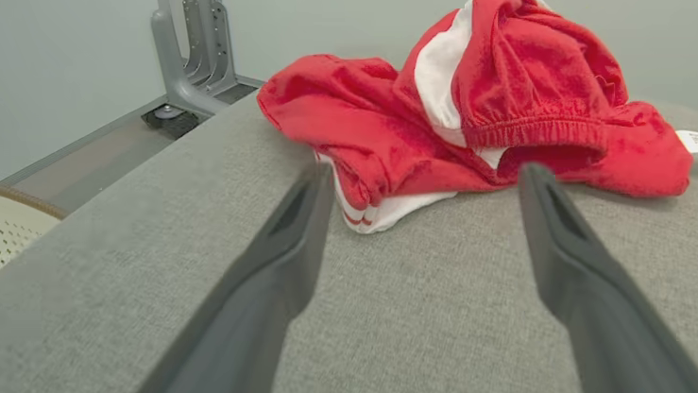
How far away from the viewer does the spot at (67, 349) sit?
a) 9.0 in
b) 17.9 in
a) 9.0 in
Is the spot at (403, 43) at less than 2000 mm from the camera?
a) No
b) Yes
b) Yes
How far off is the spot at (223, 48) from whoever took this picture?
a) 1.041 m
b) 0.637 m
a) 1.041 m
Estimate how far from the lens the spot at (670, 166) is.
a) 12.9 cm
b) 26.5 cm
b) 26.5 cm
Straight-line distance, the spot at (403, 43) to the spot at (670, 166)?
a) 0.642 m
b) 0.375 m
a) 0.642 m
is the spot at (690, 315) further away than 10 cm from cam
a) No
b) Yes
b) Yes
